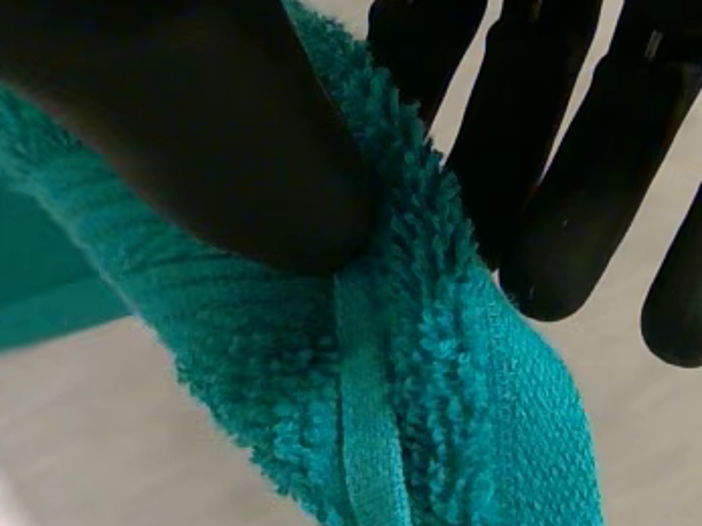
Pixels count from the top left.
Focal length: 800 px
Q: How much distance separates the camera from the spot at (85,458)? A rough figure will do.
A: 0.60m.
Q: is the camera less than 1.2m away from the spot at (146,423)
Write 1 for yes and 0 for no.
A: 1
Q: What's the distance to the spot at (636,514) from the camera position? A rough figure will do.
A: 0.56m.
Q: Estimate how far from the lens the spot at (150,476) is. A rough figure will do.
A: 0.59m.
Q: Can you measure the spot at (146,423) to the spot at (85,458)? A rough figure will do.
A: 0.05m.
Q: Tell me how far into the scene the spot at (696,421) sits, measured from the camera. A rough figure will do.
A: 0.55m.
